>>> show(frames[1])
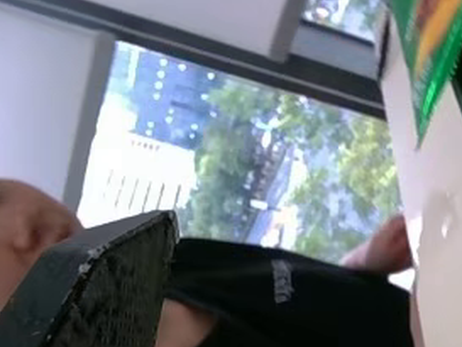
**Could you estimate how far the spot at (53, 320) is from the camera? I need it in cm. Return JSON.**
{"result_cm": 6.8}

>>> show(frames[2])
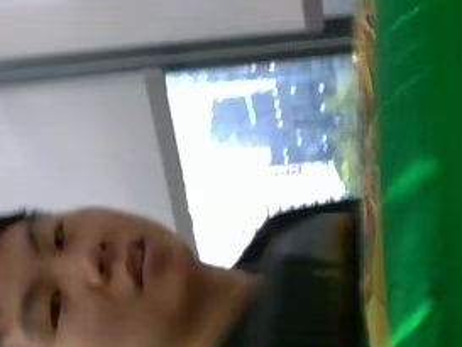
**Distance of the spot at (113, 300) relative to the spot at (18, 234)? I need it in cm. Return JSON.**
{"result_cm": 10.5}

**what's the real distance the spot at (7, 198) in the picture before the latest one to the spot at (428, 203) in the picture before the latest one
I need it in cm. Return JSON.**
{"result_cm": 35.3}

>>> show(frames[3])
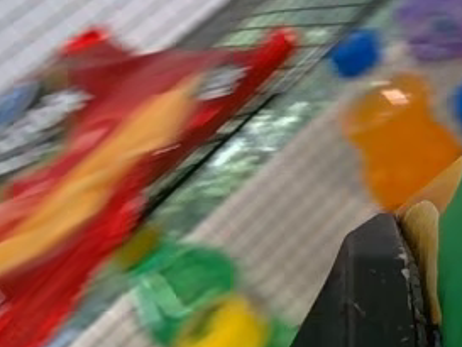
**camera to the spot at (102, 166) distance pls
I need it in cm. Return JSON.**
{"result_cm": 21.6}

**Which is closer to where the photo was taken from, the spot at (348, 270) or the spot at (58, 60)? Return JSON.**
{"result": "spot at (348, 270)"}

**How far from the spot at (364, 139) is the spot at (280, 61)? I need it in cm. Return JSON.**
{"result_cm": 18.6}

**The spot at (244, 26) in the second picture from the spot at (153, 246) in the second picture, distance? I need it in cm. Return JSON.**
{"result_cm": 39.8}

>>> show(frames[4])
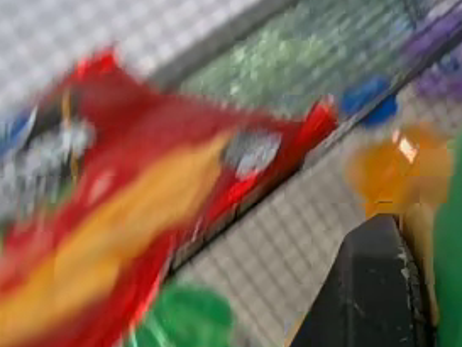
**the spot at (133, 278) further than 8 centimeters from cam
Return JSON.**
{"result": true}

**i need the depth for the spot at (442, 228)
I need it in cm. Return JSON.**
{"result_cm": 7.1}

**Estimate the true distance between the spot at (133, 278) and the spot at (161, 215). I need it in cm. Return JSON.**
{"result_cm": 2.3}

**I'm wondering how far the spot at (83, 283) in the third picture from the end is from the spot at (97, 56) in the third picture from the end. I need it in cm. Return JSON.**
{"result_cm": 43.7}

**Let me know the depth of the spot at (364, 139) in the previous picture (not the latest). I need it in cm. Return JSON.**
{"result_cm": 37.6}

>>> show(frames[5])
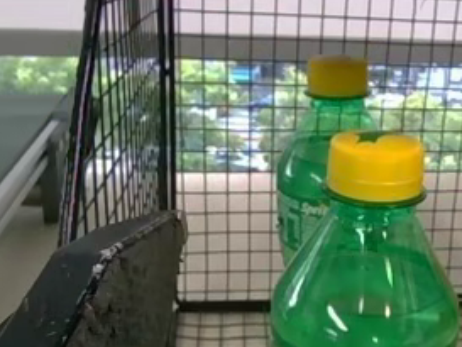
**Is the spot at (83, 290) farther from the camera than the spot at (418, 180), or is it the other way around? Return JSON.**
{"result": "spot at (418, 180)"}

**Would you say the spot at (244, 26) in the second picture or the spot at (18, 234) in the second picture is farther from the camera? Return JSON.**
{"result": "spot at (244, 26) in the second picture"}

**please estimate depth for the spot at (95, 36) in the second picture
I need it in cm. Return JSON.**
{"result_cm": 94.0}

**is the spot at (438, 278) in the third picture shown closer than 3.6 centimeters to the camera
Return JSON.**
{"result": false}

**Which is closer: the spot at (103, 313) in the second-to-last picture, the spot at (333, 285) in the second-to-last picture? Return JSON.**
{"result": "spot at (333, 285) in the second-to-last picture"}

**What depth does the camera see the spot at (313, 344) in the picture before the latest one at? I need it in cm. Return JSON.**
{"result_cm": 7.2}

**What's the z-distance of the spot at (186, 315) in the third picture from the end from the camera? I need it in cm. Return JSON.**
{"result_cm": 34.2}

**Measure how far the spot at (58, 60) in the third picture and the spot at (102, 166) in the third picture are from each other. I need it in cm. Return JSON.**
{"result_cm": 13.6}

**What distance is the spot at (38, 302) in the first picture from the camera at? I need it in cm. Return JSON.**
{"result_cm": 7.2}

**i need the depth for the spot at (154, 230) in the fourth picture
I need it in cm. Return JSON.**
{"result_cm": 19.1}

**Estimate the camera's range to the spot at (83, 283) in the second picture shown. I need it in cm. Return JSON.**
{"result_cm": 60.1}

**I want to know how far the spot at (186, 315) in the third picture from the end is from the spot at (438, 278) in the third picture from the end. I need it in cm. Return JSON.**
{"result_cm": 28.6}

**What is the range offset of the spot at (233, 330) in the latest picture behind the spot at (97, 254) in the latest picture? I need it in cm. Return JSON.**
{"result_cm": 30.7}

